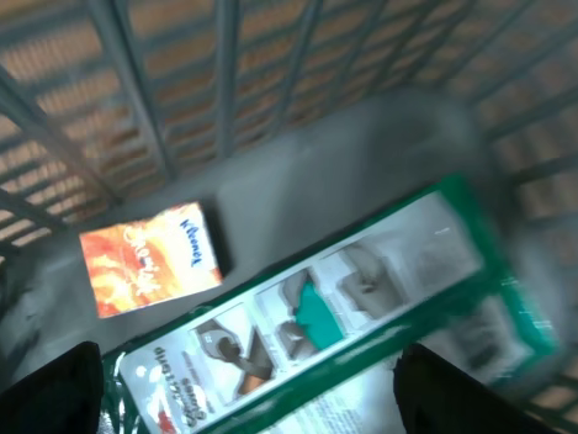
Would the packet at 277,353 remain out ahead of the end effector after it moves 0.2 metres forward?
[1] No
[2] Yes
[1]
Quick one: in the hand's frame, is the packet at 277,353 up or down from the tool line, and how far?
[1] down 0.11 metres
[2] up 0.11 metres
[1]
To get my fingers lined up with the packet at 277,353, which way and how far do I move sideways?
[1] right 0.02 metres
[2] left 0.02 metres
[1]
